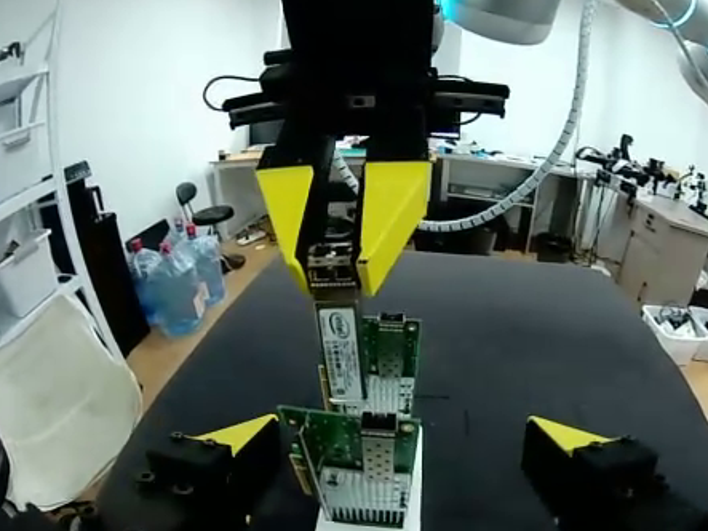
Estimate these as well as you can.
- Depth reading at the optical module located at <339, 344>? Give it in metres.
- About 0.11 m
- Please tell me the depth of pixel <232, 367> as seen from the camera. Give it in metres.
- About 0.38 m
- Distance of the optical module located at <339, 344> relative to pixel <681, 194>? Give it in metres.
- About 3.22 m
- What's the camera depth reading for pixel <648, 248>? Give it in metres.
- About 1.37 m
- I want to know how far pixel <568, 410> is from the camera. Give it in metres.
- About 0.28 m
